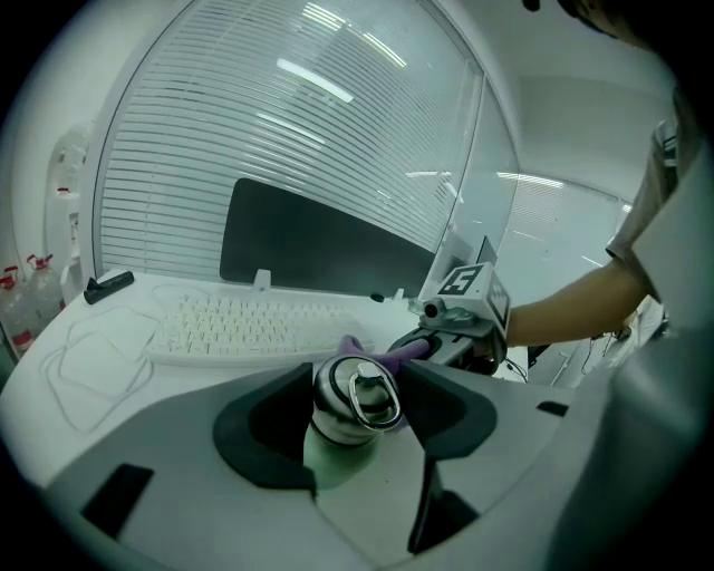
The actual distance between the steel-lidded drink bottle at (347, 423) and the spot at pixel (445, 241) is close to 956 mm.
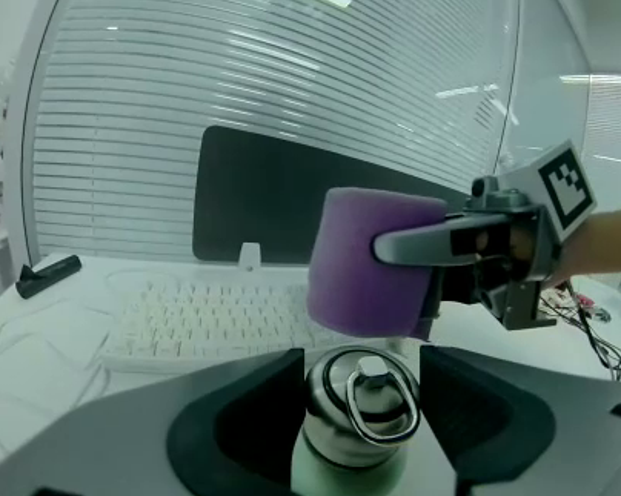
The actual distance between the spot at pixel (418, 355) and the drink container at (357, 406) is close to 257 mm.
